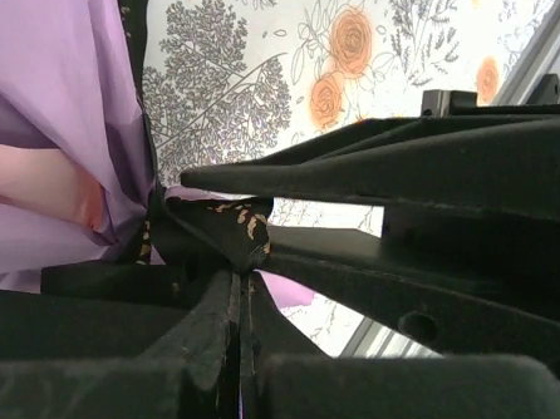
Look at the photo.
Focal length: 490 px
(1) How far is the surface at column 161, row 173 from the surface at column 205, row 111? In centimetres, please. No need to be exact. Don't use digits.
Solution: four centimetres
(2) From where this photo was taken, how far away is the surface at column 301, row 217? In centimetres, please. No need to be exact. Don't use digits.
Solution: twenty-nine centimetres
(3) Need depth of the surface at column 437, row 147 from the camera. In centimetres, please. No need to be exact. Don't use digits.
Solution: twelve centimetres
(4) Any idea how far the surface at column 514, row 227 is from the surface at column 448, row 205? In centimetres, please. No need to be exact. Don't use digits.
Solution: two centimetres
